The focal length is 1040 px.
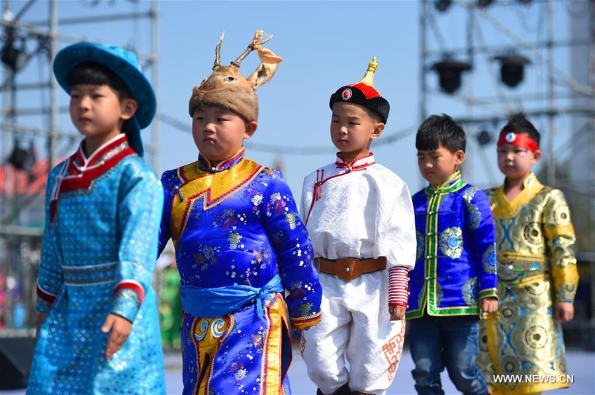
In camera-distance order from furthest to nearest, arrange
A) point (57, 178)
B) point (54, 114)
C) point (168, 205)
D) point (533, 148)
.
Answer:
point (54, 114), point (533, 148), point (168, 205), point (57, 178)

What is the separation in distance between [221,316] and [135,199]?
839 millimetres

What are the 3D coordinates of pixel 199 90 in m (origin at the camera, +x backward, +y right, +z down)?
(-4.22, -0.40, -0.43)

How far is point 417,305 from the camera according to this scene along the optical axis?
5.54m

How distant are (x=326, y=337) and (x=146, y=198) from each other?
5.69 ft

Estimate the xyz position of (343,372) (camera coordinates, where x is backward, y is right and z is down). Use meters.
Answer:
(-4.90, 0.21, 0.82)

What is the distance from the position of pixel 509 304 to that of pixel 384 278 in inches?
60.1

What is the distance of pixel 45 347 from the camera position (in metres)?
3.33

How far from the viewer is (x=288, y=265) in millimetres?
4117

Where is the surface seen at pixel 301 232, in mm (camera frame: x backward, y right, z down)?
(-4125, 16, 140)

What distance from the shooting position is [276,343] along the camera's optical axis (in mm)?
4086

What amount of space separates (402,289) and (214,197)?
1141mm

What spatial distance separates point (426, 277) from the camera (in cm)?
557

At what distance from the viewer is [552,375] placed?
603 centimetres

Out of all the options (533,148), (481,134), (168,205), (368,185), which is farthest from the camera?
(481,134)

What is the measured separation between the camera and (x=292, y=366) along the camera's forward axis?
1035 cm

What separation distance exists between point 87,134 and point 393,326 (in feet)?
6.72

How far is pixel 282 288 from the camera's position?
13.7ft

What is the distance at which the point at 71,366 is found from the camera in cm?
328

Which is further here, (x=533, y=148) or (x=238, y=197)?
(x=533, y=148)

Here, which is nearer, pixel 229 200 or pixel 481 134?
pixel 229 200

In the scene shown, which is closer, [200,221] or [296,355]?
[200,221]

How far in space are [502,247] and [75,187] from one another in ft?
11.0
